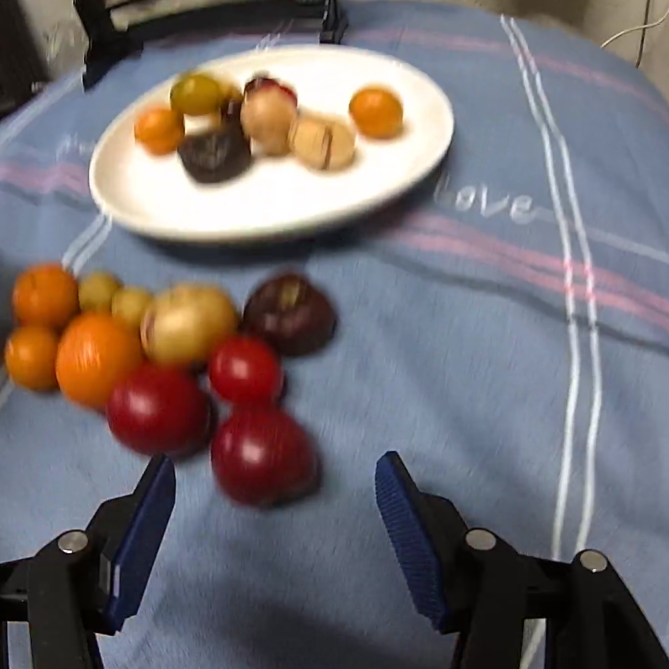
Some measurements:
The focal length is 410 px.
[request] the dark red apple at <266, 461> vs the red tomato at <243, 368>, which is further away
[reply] red tomato
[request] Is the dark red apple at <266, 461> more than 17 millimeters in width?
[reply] yes
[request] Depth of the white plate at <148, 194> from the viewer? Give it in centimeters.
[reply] 25.7
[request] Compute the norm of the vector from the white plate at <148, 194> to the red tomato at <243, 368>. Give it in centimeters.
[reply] 16.9
